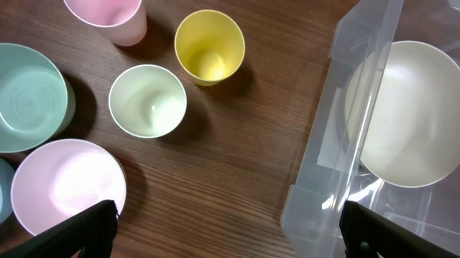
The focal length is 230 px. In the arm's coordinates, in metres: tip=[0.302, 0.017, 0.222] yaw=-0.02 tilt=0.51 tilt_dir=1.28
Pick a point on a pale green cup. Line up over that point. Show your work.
Pale green cup: pixel (37, 97)
Where the gripper would land: (204, 158)
Gap right in the picture: about -0.217 m
Gap up in the picture: about 0.080 m
Picture right, in the arm's axes = (cos(yaw), sin(yaw)) = (cos(-0.02), sin(-0.02)) = (1.000, -0.020)
Picture up, in the arm's axes = (-sin(yaw), cos(yaw)) = (0.020, 1.000)
Move = gap right * picture right + gap up * picture up = -0.217 * (1.000, -0.020) + 0.080 * (0.020, 1.000) = (-0.215, 0.084) m
New position = tip + move = (0.302, 0.017) + (-0.215, 0.084) = (0.087, 0.101) m
Distance to move = sqrt((-0.215)^2 + 0.084^2) = 0.231 m
Lined up already (within 0.02 m)? 0.231 >= 0.02, so no
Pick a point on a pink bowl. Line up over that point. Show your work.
Pink bowl: pixel (69, 176)
Where the gripper would land: (204, 158)
Gap right in the picture: about -0.177 m
Gap up in the picture: about -0.024 m
Picture right, in the arm's axes = (cos(yaw), sin(yaw)) = (cos(-0.02), sin(-0.02)) = (1.000, -0.020)
Picture up, in the arm's axes = (-sin(yaw), cos(yaw)) = (0.020, 1.000)
Move = gap right * picture right + gap up * picture up = -0.177 * (1.000, -0.020) + (-0.024) * (0.020, 1.000) = (-0.177, -0.020) m
New position = tip + move = (0.302, 0.017) + (-0.177, -0.020) = (0.125, -0.003) m
Distance to move = sqrt((-0.177)^2 + (-0.020)^2) = 0.178 m
Lined up already (within 0.02 m)? 0.178 >= 0.02, so no
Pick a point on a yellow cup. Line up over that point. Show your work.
Yellow cup: pixel (210, 39)
Where the gripper would land: (204, 158)
Gap right in the picture: about 0.004 m
Gap up in the picture: about 0.158 m
Picture right, in the arm's axes = (cos(yaw), sin(yaw)) = (cos(-0.02), sin(-0.02)) = (1.000, -0.020)
Picture up, in the arm's axes = (-sin(yaw), cos(yaw)) = (0.020, 1.000)
Move = gap right * picture right + gap up * picture up = 0.004 * (1.000, -0.020) + 0.158 * (0.020, 1.000) = (0.007, 0.158) m
New position = tip + move = (0.302, 0.017) + (0.007, 0.158) = (0.309, 0.175) m
Distance to move = sqrt(0.007^2 + 0.158^2) = 0.158 m
Lined up already (within 0.02 m)? 0.158 >= 0.02, so no
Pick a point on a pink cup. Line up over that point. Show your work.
Pink cup: pixel (116, 17)
Where the gripper would land: (204, 158)
Gap right in the picture: about -0.123 m
Gap up in the picture: about 0.193 m
Picture right, in the arm's axes = (cos(yaw), sin(yaw)) = (cos(-0.02), sin(-0.02)) = (1.000, -0.020)
Picture up, in the arm's axes = (-sin(yaw), cos(yaw)) = (0.020, 1.000)
Move = gap right * picture right + gap up * picture up = -0.123 * (1.000, -0.020) + 0.193 * (0.020, 1.000) = (-0.119, 0.195) m
New position = tip + move = (0.302, 0.017) + (-0.119, 0.195) = (0.183, 0.212) m
Distance to move = sqrt((-0.119)^2 + 0.195^2) = 0.228 m
Lined up already (within 0.02 m)? 0.228 >= 0.02, so no
